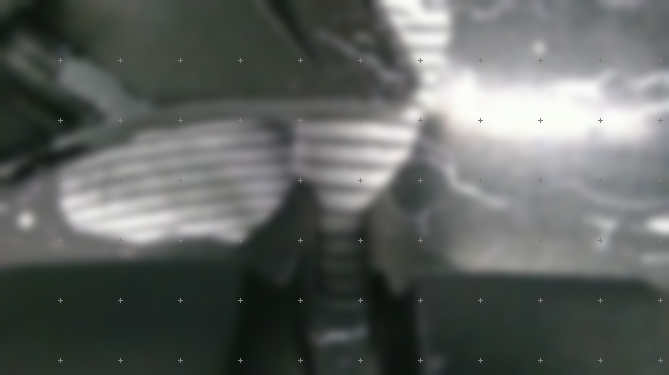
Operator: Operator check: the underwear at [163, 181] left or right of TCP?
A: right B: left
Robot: B
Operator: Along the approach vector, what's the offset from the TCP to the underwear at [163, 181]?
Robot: 1.0 centimetres
